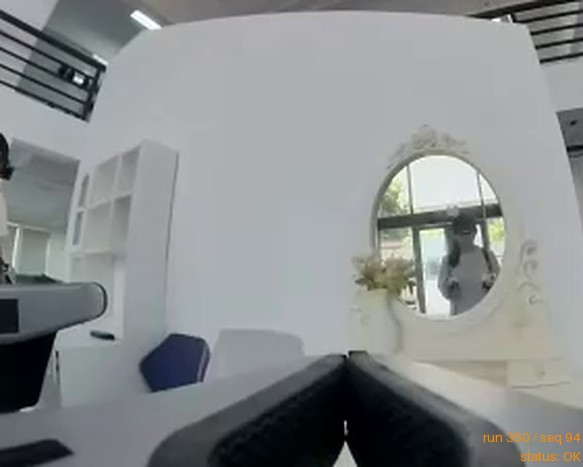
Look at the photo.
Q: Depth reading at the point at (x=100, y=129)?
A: 2.83 metres
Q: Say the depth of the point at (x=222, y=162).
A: 1.62 metres
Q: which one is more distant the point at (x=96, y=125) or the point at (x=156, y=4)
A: The point at (x=156, y=4)
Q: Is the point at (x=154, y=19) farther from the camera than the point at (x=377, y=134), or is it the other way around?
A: The point at (x=154, y=19)
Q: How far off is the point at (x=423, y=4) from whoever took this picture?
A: 4.21 metres
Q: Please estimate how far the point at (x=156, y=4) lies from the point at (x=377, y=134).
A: 4.68 metres
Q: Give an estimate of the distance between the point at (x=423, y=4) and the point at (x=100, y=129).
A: 5.21 metres
